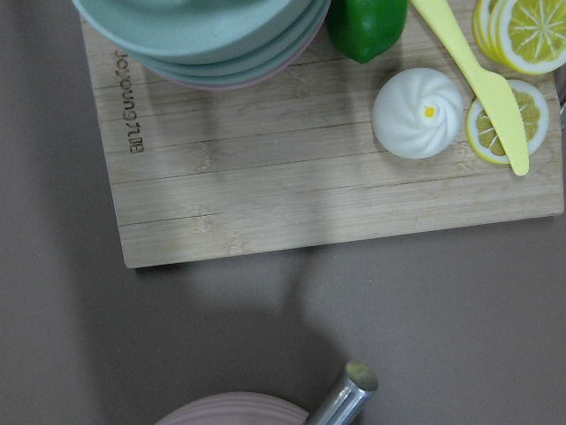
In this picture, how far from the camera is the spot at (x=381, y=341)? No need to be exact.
about 33cm
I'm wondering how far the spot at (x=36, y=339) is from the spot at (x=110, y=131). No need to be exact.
about 18cm
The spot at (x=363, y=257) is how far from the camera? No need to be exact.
about 32cm
